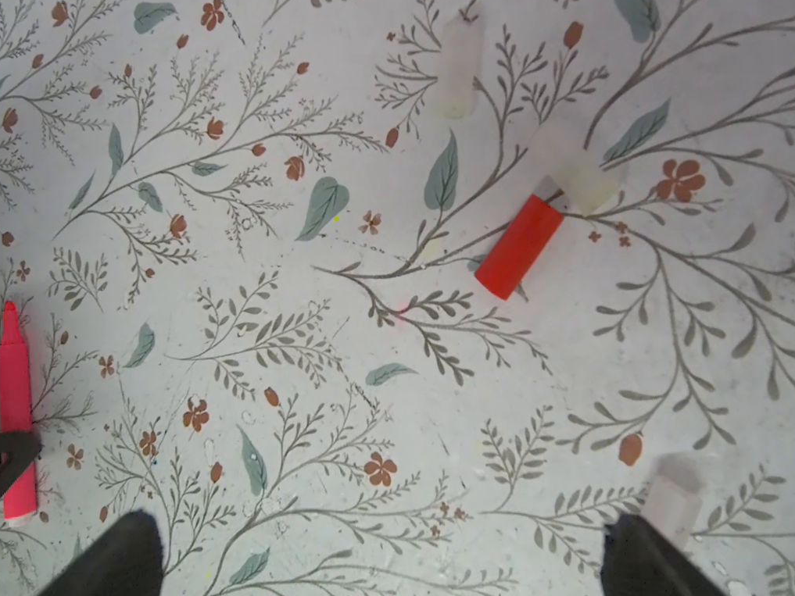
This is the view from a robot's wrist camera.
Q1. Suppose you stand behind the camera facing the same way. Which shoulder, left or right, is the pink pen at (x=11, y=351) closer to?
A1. left

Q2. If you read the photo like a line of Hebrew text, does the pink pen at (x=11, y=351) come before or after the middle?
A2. after

